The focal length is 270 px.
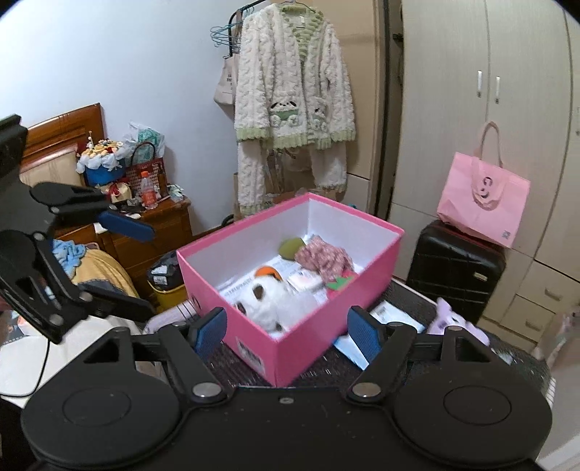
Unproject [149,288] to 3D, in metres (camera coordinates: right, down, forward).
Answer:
(-0.663, 0.182, 1.192)

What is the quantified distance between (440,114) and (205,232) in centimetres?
149.3

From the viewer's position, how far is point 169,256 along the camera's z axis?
116.5 cm

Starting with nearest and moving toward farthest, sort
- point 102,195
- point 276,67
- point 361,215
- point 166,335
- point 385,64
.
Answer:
point 166,335, point 102,195, point 361,215, point 385,64, point 276,67

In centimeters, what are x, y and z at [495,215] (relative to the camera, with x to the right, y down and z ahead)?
(72.0, -12.4, 71.6)

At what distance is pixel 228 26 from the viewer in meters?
1.000

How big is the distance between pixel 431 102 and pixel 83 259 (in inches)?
59.78

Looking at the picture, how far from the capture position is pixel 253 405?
5.3cm

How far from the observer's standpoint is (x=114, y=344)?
0.077 m

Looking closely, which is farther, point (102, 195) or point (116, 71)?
point (116, 71)

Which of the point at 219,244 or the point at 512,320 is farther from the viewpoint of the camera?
the point at 512,320

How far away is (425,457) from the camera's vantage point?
0.032 meters

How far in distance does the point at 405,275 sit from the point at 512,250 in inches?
21.83

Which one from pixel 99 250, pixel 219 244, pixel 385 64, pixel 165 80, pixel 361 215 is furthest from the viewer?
pixel 165 80

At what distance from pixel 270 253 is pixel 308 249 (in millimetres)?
105

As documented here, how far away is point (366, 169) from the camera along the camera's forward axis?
4.188 ft

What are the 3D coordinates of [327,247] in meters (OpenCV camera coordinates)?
(0.064, -0.006, 0.419)

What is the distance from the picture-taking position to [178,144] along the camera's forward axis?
1.357m

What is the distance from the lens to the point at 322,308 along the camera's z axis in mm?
279

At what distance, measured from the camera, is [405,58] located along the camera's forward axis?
788 millimetres

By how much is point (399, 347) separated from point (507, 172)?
99.1cm

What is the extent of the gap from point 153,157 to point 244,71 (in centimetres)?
65.8

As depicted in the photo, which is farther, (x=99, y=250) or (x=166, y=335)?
(x=99, y=250)
